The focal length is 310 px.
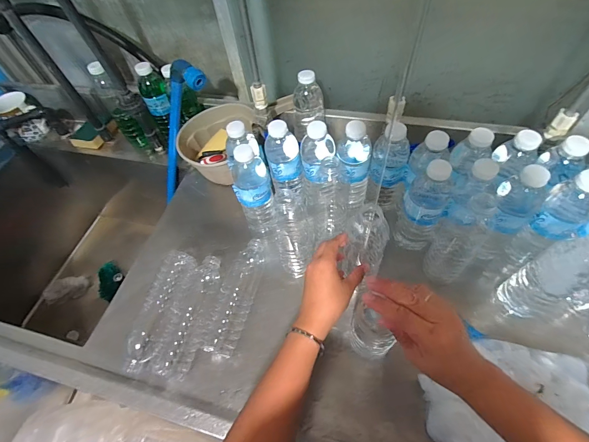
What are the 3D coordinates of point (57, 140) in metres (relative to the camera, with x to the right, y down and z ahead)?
(-0.706, -0.239, 0.926)

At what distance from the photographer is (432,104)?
26.99 inches

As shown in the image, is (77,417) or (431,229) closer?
(431,229)

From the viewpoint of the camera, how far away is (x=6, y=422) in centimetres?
102.8

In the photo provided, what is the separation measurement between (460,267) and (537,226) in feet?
0.406

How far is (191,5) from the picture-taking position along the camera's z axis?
0.695 m

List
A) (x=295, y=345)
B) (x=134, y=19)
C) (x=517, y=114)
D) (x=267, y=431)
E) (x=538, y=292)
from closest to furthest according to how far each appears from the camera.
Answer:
(x=267, y=431) < (x=295, y=345) < (x=538, y=292) < (x=517, y=114) < (x=134, y=19)

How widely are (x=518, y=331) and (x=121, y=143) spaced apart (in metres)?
1.004

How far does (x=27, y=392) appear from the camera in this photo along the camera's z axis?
1014 millimetres

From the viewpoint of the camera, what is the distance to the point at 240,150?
1.606ft

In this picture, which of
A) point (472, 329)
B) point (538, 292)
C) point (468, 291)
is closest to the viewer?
point (538, 292)

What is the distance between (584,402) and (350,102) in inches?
26.12

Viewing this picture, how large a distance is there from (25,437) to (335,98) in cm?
111.6

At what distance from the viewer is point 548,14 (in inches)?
22.70

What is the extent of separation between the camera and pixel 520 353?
1.469 feet

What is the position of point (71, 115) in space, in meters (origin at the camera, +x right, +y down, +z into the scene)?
(-0.653, -0.307, 0.910)

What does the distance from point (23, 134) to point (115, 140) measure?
0.266 meters

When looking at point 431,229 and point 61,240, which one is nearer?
point 431,229

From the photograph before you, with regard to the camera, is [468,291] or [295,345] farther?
[468,291]

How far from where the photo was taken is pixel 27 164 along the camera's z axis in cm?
94.3

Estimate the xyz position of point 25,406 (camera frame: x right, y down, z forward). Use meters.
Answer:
(-0.897, 0.619, 1.036)

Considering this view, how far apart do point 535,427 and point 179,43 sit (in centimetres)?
95.5

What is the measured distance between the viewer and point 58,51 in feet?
2.401
